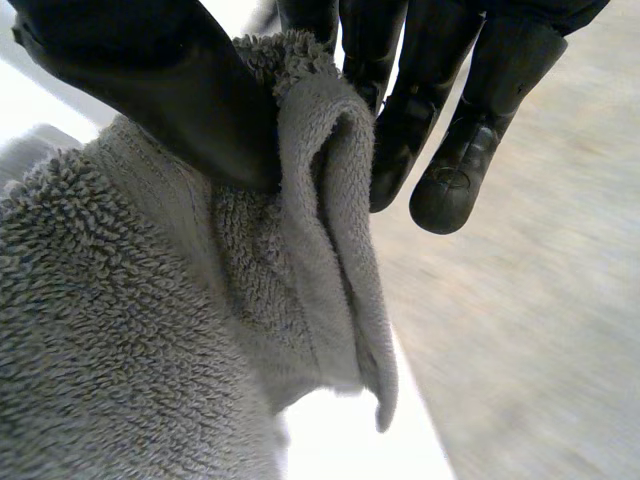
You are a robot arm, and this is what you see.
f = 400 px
### Work out how far point [616, 89] is from the camera's viewpoint. No need to be exact.
60 cm, roughly.

### Estimate depth: point [524, 325]. No need to be exact.
Looks like 55 cm.

### I'd like the distance from the camera to point [607, 143]. No need to be exact.
That's 58 cm.

### Depth ordering question: point [639, 333] in front of point [628, 181] relative to the camera? True or false?
True

### Would you say point [580, 421] or point [448, 283] is farther from the camera?
Point [448, 283] sits farther back.

